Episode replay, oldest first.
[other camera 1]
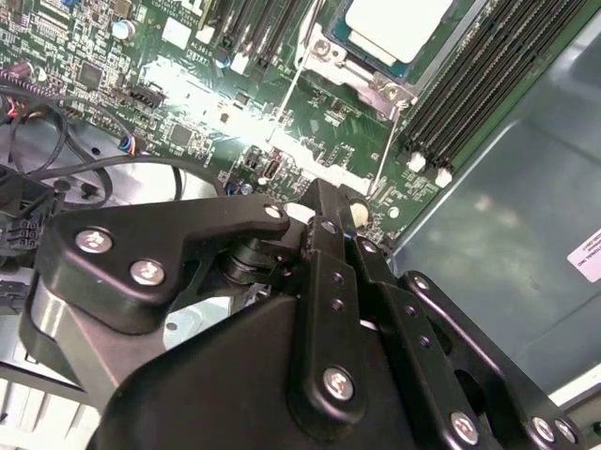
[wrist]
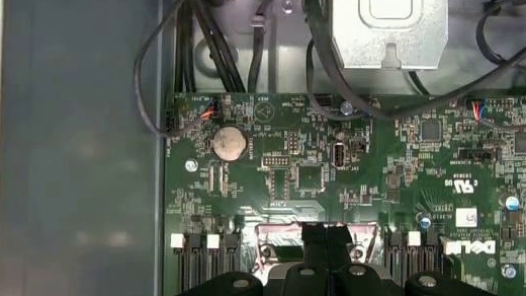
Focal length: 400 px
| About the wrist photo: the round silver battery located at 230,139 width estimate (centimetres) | 2.1 |
